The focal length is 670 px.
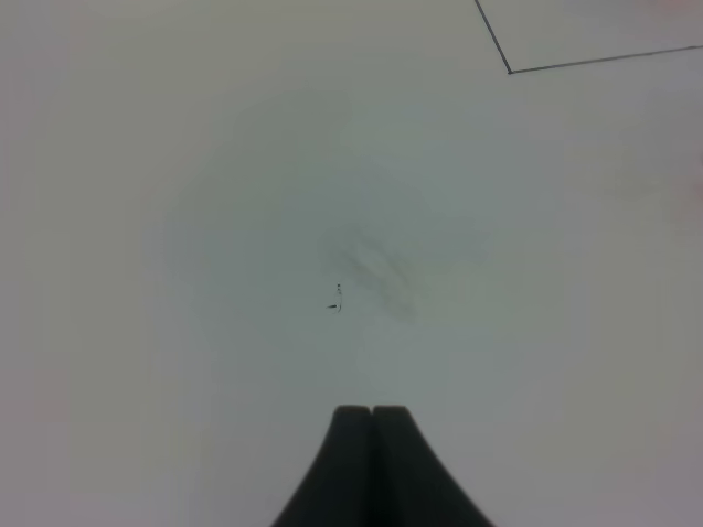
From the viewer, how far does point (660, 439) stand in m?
0.341

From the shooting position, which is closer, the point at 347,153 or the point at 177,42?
the point at 347,153

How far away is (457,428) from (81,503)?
19.1cm

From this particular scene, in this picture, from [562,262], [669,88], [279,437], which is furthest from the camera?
[669,88]

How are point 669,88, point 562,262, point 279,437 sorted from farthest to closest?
point 669,88, point 562,262, point 279,437

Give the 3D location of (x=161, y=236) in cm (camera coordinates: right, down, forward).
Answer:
(-11.9, -1.7, 42.3)

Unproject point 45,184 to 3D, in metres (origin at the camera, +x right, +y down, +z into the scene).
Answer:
(-0.204, -0.053, 0.451)

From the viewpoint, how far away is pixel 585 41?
1.690ft

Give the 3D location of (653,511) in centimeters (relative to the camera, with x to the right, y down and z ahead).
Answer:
(14.3, 11.7, 32.2)

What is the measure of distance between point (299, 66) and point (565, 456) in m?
0.331

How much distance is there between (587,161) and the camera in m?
0.446

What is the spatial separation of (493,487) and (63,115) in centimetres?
38.5

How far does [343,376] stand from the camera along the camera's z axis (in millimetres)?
366

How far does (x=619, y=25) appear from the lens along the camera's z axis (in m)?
0.526

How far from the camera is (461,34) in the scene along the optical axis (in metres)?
0.521

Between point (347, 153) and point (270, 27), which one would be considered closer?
point (347, 153)

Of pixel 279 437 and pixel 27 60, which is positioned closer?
pixel 279 437

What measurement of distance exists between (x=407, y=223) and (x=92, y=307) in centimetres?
19.6

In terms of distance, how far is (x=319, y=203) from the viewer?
0.433 m

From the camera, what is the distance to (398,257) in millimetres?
407

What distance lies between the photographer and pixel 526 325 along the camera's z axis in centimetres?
37.9

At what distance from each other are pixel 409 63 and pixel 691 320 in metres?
0.265

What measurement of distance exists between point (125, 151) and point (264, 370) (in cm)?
19.8
